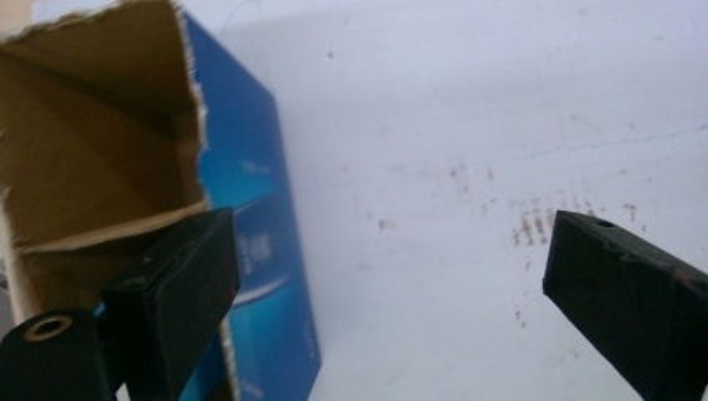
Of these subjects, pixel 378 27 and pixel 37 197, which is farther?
pixel 378 27

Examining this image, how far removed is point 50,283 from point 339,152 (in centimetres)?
21.6

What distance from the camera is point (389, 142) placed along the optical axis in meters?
0.319

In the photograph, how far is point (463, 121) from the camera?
0.314 meters

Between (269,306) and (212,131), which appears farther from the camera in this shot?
(269,306)

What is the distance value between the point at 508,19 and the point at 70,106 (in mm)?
329

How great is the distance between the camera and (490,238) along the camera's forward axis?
316mm

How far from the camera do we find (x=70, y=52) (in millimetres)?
188

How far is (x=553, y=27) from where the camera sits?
0.306 meters

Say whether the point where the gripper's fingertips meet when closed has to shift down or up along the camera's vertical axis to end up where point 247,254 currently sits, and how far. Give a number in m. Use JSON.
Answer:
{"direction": "down", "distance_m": 0.022}

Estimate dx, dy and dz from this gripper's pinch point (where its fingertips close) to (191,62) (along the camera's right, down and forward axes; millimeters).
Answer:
(-85, -71, 53)

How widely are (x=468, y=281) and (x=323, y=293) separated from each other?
130 millimetres

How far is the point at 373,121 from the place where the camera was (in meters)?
0.319

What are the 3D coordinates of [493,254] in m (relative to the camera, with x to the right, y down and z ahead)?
(0.122, 0.047, 0.317)

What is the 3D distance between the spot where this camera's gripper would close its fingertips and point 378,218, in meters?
0.209

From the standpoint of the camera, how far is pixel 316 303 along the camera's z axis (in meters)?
0.329

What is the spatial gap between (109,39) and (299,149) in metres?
0.164

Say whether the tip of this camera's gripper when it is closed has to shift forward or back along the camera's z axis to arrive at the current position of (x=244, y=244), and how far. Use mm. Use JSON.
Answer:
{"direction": "forward", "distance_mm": 84}

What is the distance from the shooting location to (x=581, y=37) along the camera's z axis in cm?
30.5

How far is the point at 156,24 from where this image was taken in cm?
17.9

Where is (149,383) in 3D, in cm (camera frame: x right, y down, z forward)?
(-3.6, 3.2, 6.3)

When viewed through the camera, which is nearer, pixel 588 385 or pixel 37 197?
pixel 37 197

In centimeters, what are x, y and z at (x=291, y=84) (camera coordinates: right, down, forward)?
(-5.6, -10.4, 32.3)

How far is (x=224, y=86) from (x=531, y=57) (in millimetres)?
254

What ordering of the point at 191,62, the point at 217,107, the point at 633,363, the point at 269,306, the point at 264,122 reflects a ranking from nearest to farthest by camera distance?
the point at 633,363 < the point at 191,62 < the point at 217,107 < the point at 269,306 < the point at 264,122

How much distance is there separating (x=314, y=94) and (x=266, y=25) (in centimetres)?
7.5

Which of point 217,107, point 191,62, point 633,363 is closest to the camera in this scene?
point 633,363
